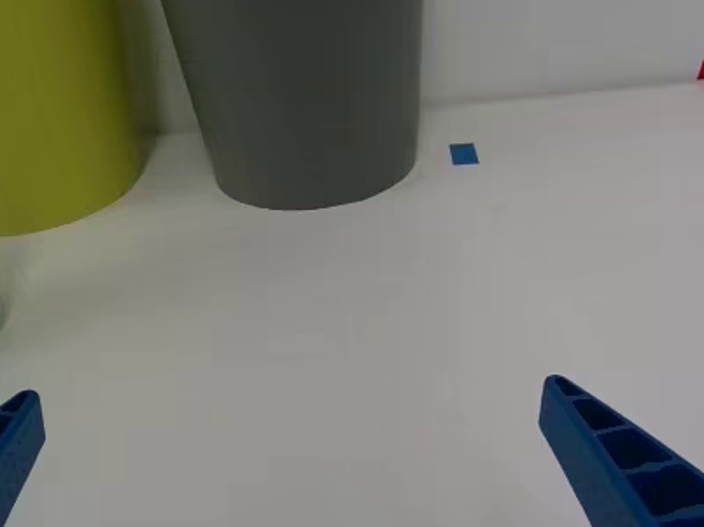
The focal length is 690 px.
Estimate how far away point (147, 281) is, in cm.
42.1
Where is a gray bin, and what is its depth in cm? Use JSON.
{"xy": [295, 11], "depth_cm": 40.1}
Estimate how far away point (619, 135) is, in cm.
52.1
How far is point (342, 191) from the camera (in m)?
0.472
